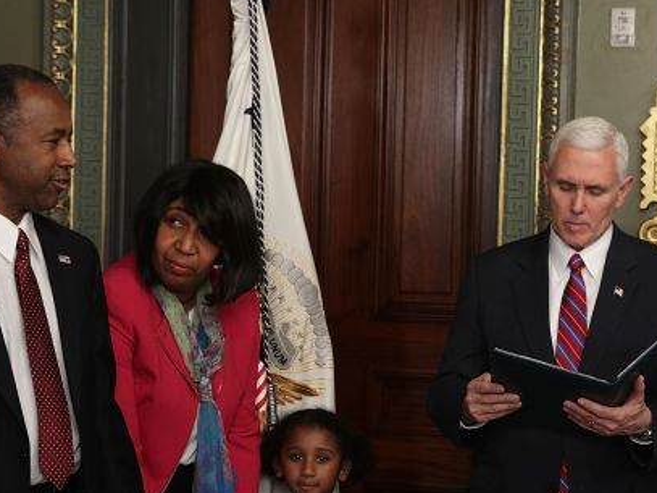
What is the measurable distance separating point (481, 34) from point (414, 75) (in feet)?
0.84

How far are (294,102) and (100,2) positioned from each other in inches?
28.0

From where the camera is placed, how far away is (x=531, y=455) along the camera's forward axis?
2.99m

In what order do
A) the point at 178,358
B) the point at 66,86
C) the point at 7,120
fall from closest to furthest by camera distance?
the point at 7,120, the point at 178,358, the point at 66,86

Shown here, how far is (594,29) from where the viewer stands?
470 cm

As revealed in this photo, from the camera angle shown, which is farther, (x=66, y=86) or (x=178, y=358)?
(x=66, y=86)

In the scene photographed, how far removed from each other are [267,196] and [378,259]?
95cm

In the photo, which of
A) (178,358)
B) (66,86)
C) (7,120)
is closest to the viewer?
(7,120)

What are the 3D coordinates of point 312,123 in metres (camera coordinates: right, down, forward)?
(-0.05, -0.41, 5.21)

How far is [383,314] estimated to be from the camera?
16.9ft

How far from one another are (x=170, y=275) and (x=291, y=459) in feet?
2.20

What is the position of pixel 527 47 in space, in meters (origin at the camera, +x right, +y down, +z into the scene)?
(0.60, -0.60, 4.73)

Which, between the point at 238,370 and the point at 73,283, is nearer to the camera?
the point at 73,283

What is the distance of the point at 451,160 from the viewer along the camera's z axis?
16.8 feet

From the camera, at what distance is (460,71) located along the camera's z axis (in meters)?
5.12

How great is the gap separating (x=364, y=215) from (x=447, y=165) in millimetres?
324

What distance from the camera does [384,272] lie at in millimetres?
5148

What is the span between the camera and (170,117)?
5.30 m

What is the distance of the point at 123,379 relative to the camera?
3182 mm

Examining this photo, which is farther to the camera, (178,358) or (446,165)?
(446,165)

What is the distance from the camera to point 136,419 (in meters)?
3.26

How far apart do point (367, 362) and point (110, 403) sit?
2.41 metres

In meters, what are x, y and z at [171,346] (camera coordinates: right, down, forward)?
(-0.33, 0.21, 3.30)
